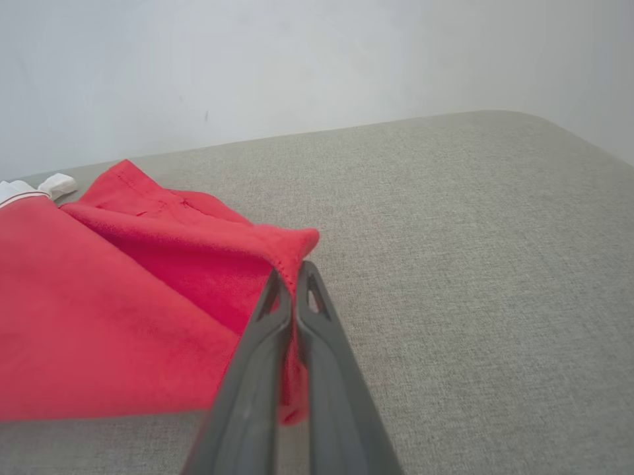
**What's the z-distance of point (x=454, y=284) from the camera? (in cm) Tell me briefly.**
Close to 18.3 centimetres.

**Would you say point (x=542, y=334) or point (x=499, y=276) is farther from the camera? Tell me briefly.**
That's point (x=499, y=276).

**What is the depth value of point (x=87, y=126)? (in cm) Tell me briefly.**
Roughly 55.6 centimetres from the viewpoint.

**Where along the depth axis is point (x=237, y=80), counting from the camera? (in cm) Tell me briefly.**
It's about 53.2 centimetres away.

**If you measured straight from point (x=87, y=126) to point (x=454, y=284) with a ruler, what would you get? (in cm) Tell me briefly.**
Somewhere around 64.5 centimetres.

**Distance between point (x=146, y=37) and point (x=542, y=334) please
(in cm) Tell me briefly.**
I get 61.0 centimetres.

